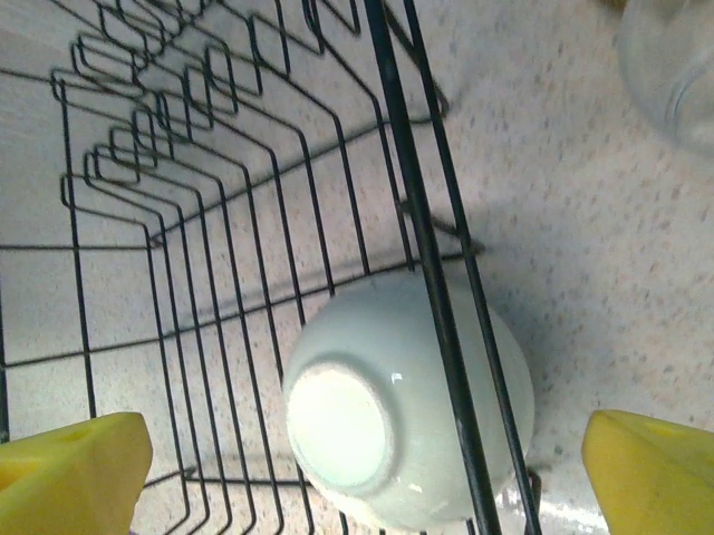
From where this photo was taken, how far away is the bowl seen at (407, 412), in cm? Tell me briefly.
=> From where the picture was taken, the bowl seen at (407, 412) is about 14.6 centimetres away.
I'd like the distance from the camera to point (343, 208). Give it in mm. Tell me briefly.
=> The estimated depth of point (343, 208) from the camera is 271 millimetres.
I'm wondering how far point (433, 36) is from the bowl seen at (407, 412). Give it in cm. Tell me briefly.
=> A straight line from the bowl seen at (407, 412) to point (433, 36) would be 19.9 centimetres long.
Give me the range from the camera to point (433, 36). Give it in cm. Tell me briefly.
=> Seen from the camera, point (433, 36) lies at a depth of 23.6 centimetres.
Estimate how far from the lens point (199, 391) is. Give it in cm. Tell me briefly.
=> Point (199, 391) lies at roughly 35.2 centimetres from the camera.
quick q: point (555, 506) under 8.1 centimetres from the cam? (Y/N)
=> N
